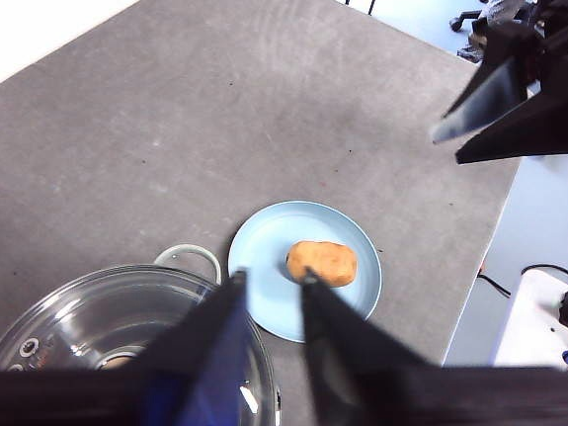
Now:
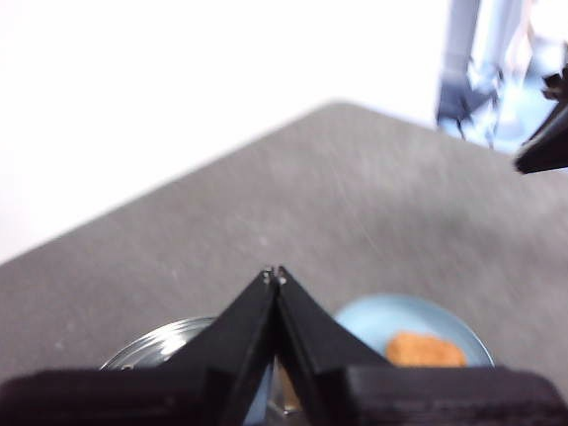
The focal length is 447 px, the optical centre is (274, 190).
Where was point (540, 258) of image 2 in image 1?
[421, 149]
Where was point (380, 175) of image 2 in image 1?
[277, 58]
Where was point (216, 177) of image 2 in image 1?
[90, 60]
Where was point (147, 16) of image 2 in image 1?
out of view
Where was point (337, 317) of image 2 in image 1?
[239, 224]
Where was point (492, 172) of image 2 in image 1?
[385, 54]
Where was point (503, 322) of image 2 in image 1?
[387, 215]
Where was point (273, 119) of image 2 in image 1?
out of view
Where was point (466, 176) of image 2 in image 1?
[361, 59]
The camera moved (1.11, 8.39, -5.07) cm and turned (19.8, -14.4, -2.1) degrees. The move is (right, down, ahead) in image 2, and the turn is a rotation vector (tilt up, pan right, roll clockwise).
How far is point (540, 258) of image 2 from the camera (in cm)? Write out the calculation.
In image 1: (421, 149)
Lens distortion: small
Corrected for the turn = (421, 149) rotated by (-19.8, 14.4, 2.1) degrees = (567, 321)
Shift in y = 321 - 258 = 63 px
Pixels from centre = 321 - 190 = 131 px
Depth = (focal length * move down - pixels from centre * move ahead) / shift = (447 * 8.39 - 131 * (-5.07)) / 63 = (3750.33 - (-664.17)) / 63 = 4414.5 / 63 = 70.1 cm
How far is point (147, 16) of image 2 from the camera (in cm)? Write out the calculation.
In image 1: out of view, so can't triangulate
Depth by eye ~ 76.6 cm
